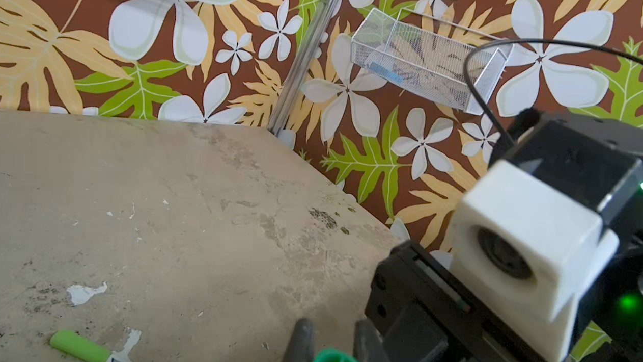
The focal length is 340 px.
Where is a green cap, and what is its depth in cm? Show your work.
Location: (67, 342)
Opposite edges: (53, 335), (107, 360)
Size in the image = sqrt((107 - 53)^2 + (360 - 335)^2) = 60 px
Real size ≈ 4.2 cm
Depth = focal length * real size / size in the image = 340 * 4.2 / 60 = 23.8 cm
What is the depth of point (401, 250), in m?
0.175
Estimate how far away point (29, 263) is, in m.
0.298
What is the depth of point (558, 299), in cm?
9.2
